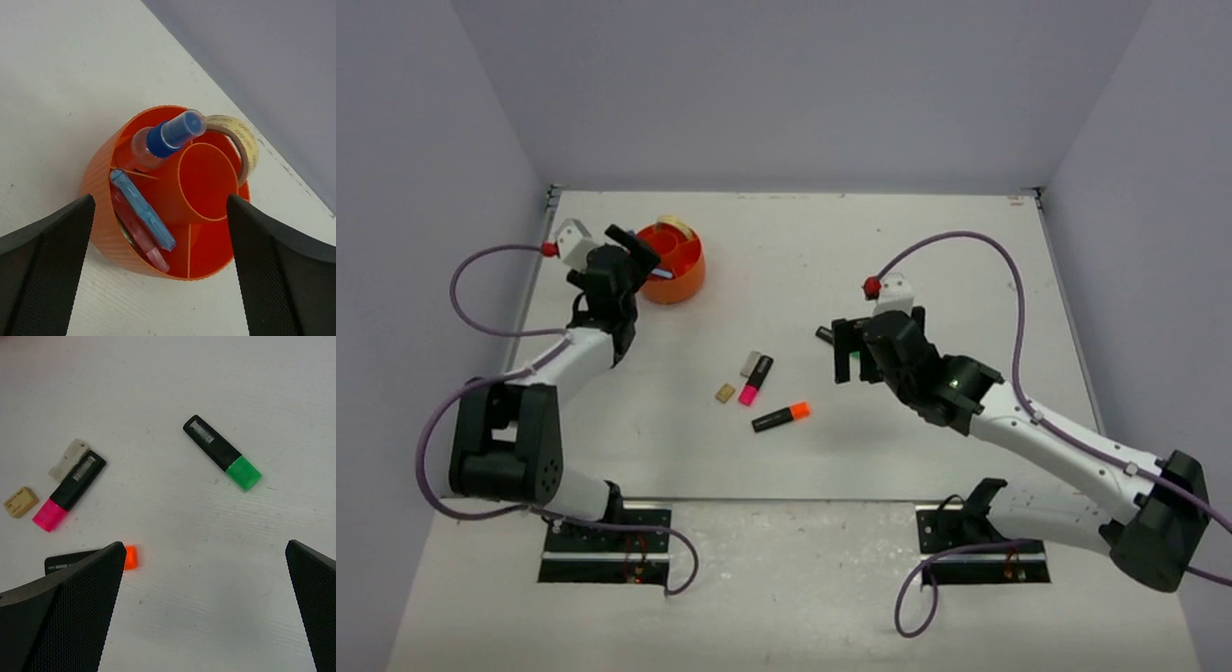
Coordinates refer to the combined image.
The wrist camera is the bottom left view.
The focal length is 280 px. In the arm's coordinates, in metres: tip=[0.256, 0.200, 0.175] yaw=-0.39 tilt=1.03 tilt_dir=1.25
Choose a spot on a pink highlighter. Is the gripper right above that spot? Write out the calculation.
Pink highlighter: at (70, 491)
Spot straight below the gripper: (221, 545)
Gap right in the picture ≈ -0.169 m
Gap up in the picture ≈ 0.059 m
Picture right, in the arm's axes = (cos(yaw), sin(yaw)) = (cos(-0.39), sin(-0.39)) = (0.925, -0.380)
Picture up, in the arm's axes = (-sin(yaw), cos(yaw)) = (0.380, 0.925)
Move = gap right × picture right + gap up × picture up = -0.169 × (0.925, -0.380) + 0.059 × (0.380, 0.925) = (-0.134, 0.119) m
Target = tip + move = (0.256, 0.200) + (-0.134, 0.119) = (0.122, 0.319) m
Length of the move = √((-0.134)² + 0.119²) = 0.179 m
Lined up (within 0.02 m)? 0.179 ≥ 0.02, so no
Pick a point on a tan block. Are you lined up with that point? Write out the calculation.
Tan block: at (20, 502)
Spot straight below the gripper: (221, 545)
Gap right in the picture ≈ -0.233 m
Gap up in the picture ≈ 0.048 m
Picture right, in the arm's axes = (cos(yaw), sin(yaw)) = (cos(-0.39), sin(-0.39)) = (0.925, -0.380)
Picture up, in the arm's axes = (-sin(yaw), cos(yaw)) = (0.380, 0.925)
Move = gap right × picture right + gap up × picture up = -0.233 × (0.925, -0.380) + 0.048 × (0.380, 0.925) = (-0.197, 0.133) m
Target = tip + move = (0.256, 0.200) + (-0.197, 0.133) = (0.059, 0.333) m
Length of the move = √((-0.197)² + 0.133²) = 0.238 m
Lined up (within 0.02 m)? 0.238 ≥ 0.02, so no
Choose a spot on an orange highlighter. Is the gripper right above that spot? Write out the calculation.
Orange highlighter: at (131, 558)
Spot straight below the gripper: (221, 545)
Gap right in the picture ≈ -0.097 m
Gap up in the picture ≈ -0.015 m
Picture right, in the arm's axes = (cos(yaw), sin(yaw)) = (cos(-0.39), sin(-0.39)) = (0.925, -0.380)
Picture up, in the arm's axes = (-sin(yaw), cos(yaw)) = (0.380, 0.925)
Move = gap right × picture right + gap up × picture up = -0.097 × (0.925, -0.380) + (-0.015) × (0.380, 0.925) = (-0.095, 0.023) m
Target = tip + move = (0.256, 0.200) + (-0.095, 0.023) = (0.161, 0.223) m
Length of the move = √((-0.095)² + 0.023²) = 0.098 m
Lined up (within 0.02 m)? 0.098 ≥ 0.02, so no
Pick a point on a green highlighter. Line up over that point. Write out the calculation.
Green highlighter: at (223, 453)
Spot straight below the gripper: (221, 545)
Gap right in the picture ≈ 0.003 m
Gap up in the picture ≈ 0.100 m
Picture right, in the arm's axes = (cos(yaw), sin(yaw)) = (cos(-0.39), sin(-0.39)) = (0.925, -0.380)
Picture up, in the arm's axes = (-sin(yaw), cos(yaw)) = (0.380, 0.925)
Move = gap right × picture right + gap up × picture up = 0.003 × (0.925, -0.380) + 0.100 × (0.380, 0.925) = (0.041, 0.091) m
Target = tip + move = (0.256, 0.200) + (0.041, 0.091) = (0.297, 0.291) m
Length of the move = √(0.041² + 0.091²) = 0.100 m
Lined up already (within 0.02 m)? 0.100 ≥ 0.02, so no
